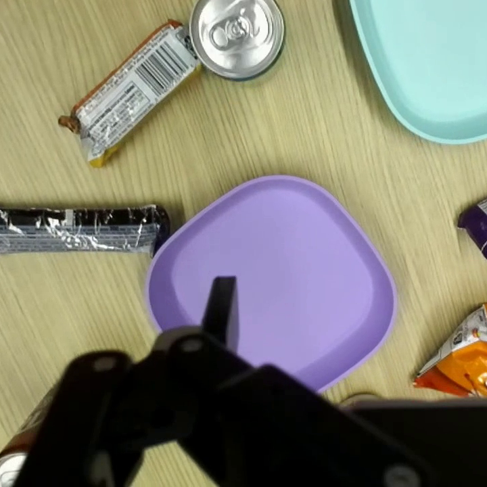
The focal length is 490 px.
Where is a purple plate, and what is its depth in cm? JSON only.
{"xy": [275, 235], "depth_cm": 41.7}
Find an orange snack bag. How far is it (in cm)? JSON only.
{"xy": [477, 367], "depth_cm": 39.8}
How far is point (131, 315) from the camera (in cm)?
43.5
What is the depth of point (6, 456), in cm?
35.0
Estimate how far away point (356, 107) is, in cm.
39.6
